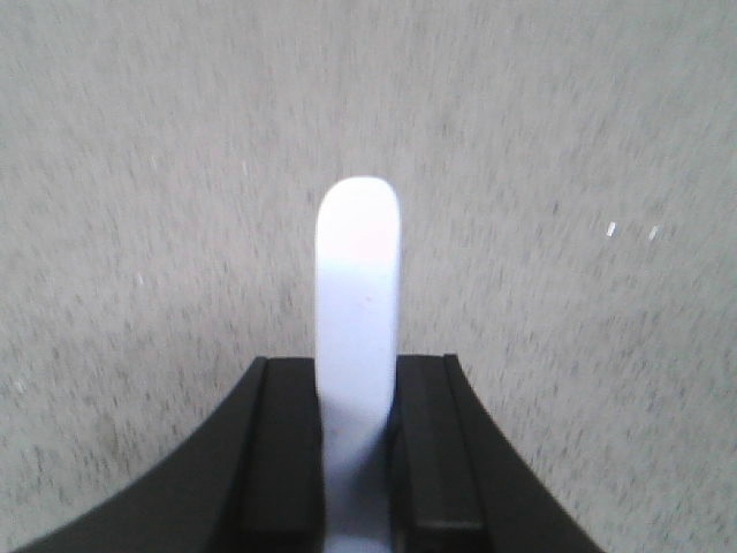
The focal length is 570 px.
Question: Out of the point at x=548, y=418 and the point at x=656, y=86, which one is the farther away? Reply in plain English.
Answer: The point at x=656, y=86.

Question: Out of the point at x=43, y=121 and the point at x=69, y=341, which one is the farther away? Reply in plain English.
Answer: The point at x=43, y=121.

Question: Out of the point at x=130, y=528 and the point at x=589, y=167, which one is the farther away? Reply in plain English.
Answer: The point at x=589, y=167.

Question: How far is the point at x=628, y=328 from where the picture was taken? In mm, please. Reply in plain English.
Answer: The point at x=628, y=328 sits about 318 mm away.

Question: How far off is the point at x=589, y=167 from the point at x=130, y=528? In mm, please. Reply in plain English.
Answer: 352 mm

Question: What's the 3D distance the point at x=43, y=121 to the point at x=548, y=418? In mm, please. Reply in plain English.
Answer: Somewhere around 347 mm.

